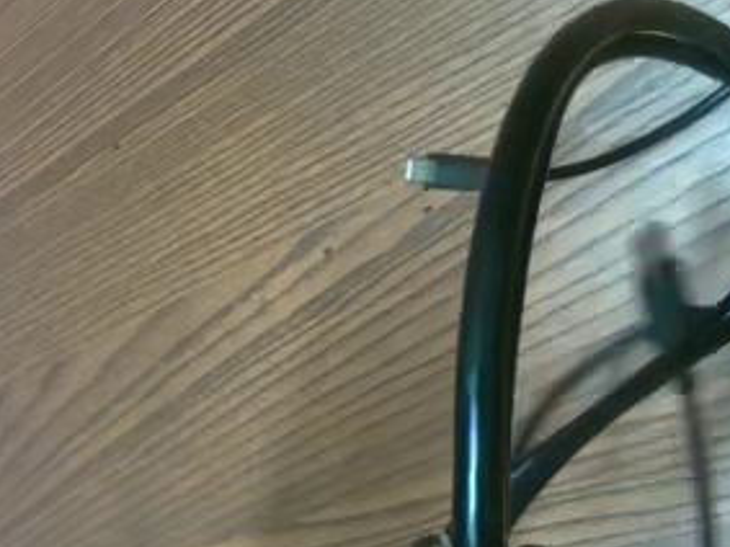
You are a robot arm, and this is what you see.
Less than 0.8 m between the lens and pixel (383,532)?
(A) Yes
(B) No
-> A
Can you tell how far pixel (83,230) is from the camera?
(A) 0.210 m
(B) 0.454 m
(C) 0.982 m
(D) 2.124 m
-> B
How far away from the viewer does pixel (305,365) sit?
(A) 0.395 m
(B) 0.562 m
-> A
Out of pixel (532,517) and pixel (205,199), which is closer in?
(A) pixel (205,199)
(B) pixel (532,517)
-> B
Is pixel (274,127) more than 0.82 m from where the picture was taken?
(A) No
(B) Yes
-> A
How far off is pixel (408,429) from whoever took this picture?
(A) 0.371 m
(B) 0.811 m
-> A
